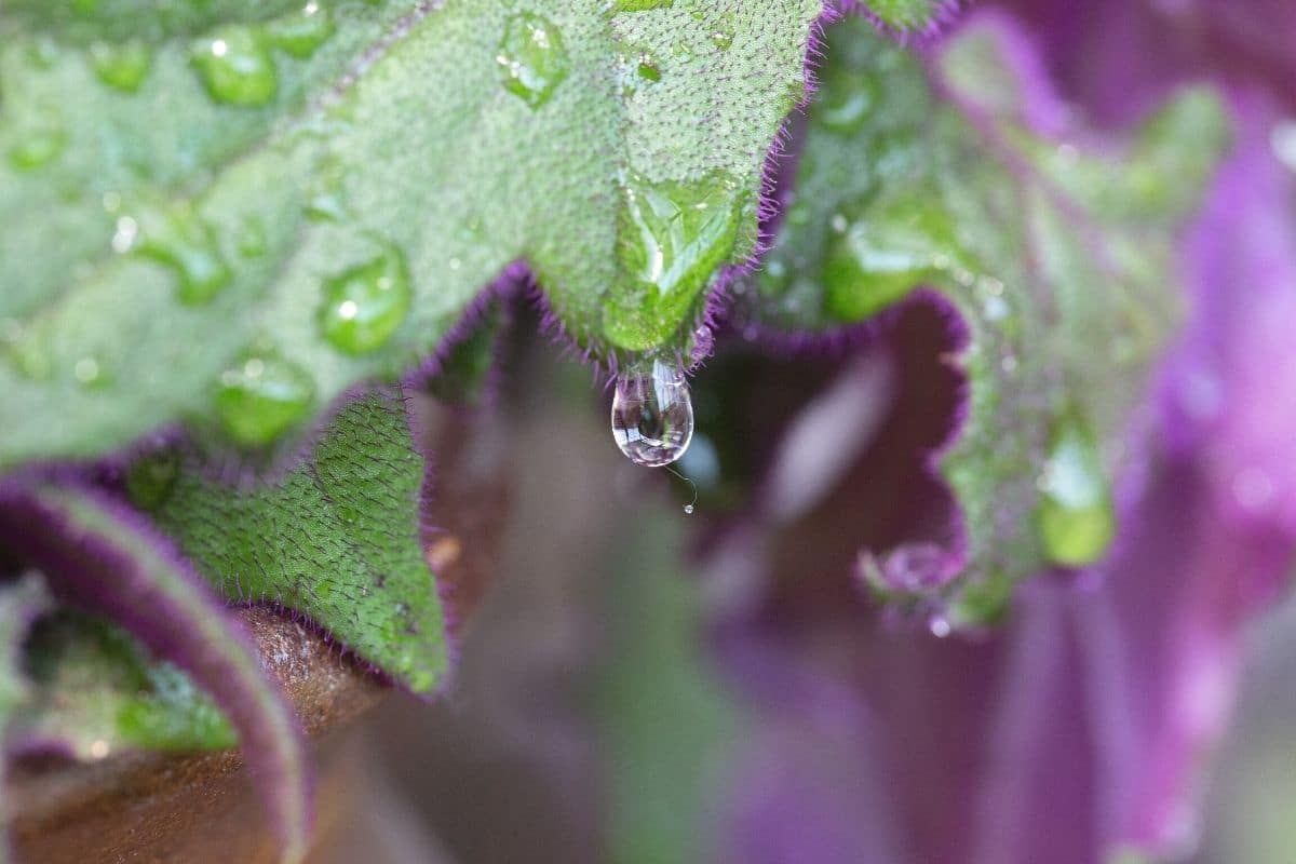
camera to the out-of-focus leaf at (999,265) distance pls
Give it in cm. 11
camera to the water droplet on leaf at (669,254) distance pls
Give it in cm. 9
camera to the small green leaf at (320,537) distance pls
Give it in cm. 9
camera to the tiny water bead at (1075,499) distance pls
Give it in cm. 11
camera to pixel (242,520) distance pls
Give it in cm. 9
camera to pixel (218,216) distance pls
Give it in cm. 8
